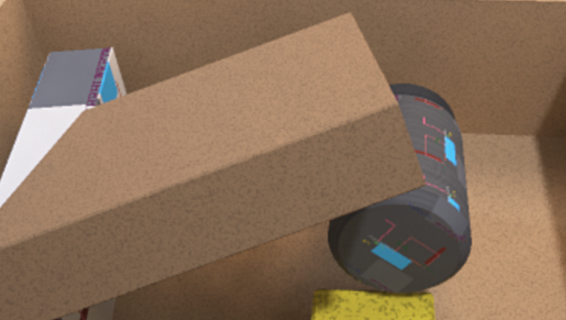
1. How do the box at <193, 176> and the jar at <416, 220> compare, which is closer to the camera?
The box
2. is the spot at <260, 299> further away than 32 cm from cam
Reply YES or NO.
YES
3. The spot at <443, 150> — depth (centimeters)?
34.3 cm
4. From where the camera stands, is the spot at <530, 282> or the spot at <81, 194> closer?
The spot at <81, 194>
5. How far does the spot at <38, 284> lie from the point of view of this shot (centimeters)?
24.7 cm
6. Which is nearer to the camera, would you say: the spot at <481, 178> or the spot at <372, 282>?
The spot at <372, 282>
